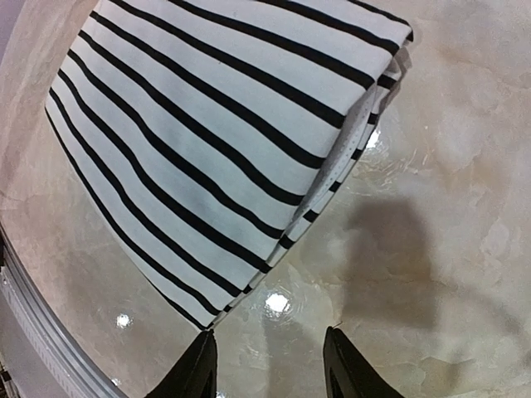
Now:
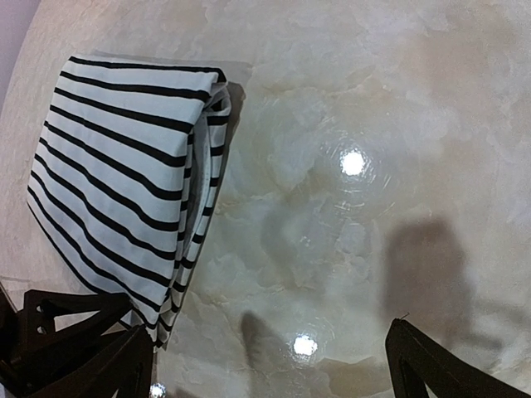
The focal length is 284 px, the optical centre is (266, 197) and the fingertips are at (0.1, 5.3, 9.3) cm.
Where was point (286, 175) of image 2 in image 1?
[450, 154]
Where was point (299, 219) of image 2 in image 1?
[452, 207]
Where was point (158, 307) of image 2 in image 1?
[239, 291]
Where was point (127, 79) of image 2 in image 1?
out of view
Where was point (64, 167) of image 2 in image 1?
[113, 74]
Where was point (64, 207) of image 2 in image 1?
[103, 126]
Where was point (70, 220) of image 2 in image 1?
[111, 145]
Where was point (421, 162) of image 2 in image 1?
out of view
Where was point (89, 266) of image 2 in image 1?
[132, 213]
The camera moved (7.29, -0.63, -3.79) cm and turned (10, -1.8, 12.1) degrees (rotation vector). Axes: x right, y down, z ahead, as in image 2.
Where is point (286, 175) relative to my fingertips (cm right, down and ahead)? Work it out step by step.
Match in image 1: (450, 154)
Lens distortion: too large to triangulate
Depth ≈ 14.8 cm
Right of the camera = (x - centre x) * depth / focal length = (286 - 266) * 14.8 / 284 = 1.0 cm
Down from the camera = (y - centre y) * depth / focal length = (175 - 197) * 14.8 / 284 = -1.1 cm
From the fingertips = (right, down, depth) - fingertips = (1.0, -1.1, 14.8) - (0.1, 5.3, 9.3) = (0.9, -6.4, 5.5) cm
Is that point where the fingertips would close? no
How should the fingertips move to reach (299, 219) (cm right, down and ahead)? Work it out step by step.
Match in image 1: (452, 207)
Lens distortion: too large to triangulate
Depth ≈ 14.4 cm
Right of the camera = (x - centre x) * depth / focal length = (299 - 266) * 14.4 / 284 = 1.7 cm
Down from the camera = (y - centre y) * depth / focal length = (219 - 197) * 14.4 / 284 = 1.1 cm
From the fingertips = (right, down, depth) - fingertips = (1.7, 1.1, 14.4) - (0.1, 5.3, 9.3) = (1.6, -4.2, 5.1) cm
Is that point where the fingertips would close? no
